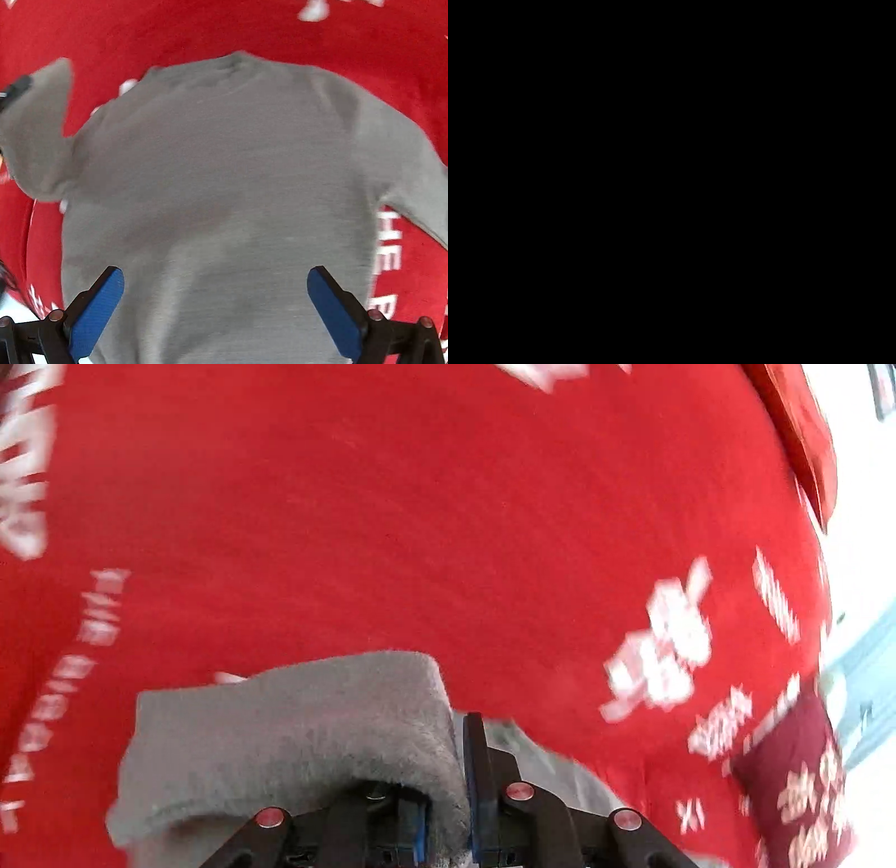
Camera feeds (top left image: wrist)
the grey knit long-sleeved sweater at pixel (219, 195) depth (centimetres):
23.0
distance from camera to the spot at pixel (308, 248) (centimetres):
19.1
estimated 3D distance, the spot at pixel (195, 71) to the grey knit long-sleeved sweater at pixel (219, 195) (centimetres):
19.9
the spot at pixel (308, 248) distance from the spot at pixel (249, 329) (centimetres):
9.8
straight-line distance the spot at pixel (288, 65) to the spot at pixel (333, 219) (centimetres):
21.8
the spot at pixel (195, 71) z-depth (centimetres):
30.0
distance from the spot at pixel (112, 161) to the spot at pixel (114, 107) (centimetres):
11.5
